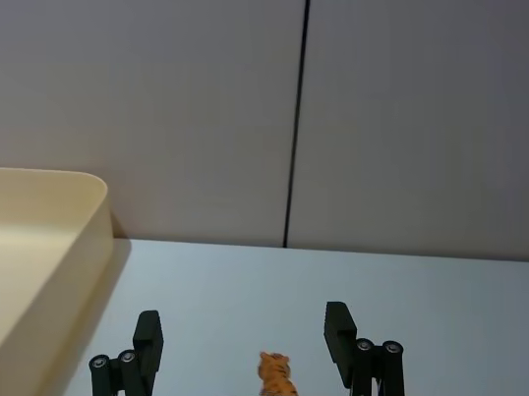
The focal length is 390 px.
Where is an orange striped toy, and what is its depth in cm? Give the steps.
Position in the image: (273, 373)
Edges: (259, 375), (290, 375)
Span in the image = 290 - 259 = 31 px
Real span ≈ 2.1 cm
Distance from the camera = focal length × real span / span in the image = 390 × 2.1 / 31 = 26.4 cm
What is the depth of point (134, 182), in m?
0.426
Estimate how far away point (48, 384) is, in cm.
29.9
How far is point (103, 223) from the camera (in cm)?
37.6
